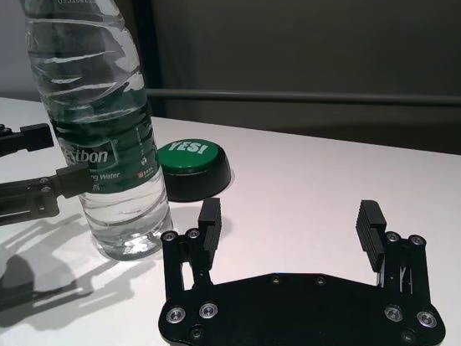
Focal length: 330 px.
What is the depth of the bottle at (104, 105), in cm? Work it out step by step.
True span ≈ 6.2 cm
Edge pixels: (51, 123), (146, 92)
Span in pixels = √((146 − 51)² + (123 − 92)²) = 100 px
Distance = focal length × true span / span in pixels = 330 × 6.2 / 100 = 20.5 cm
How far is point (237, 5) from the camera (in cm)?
80.4
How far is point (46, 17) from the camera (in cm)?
17.7
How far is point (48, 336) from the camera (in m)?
0.211
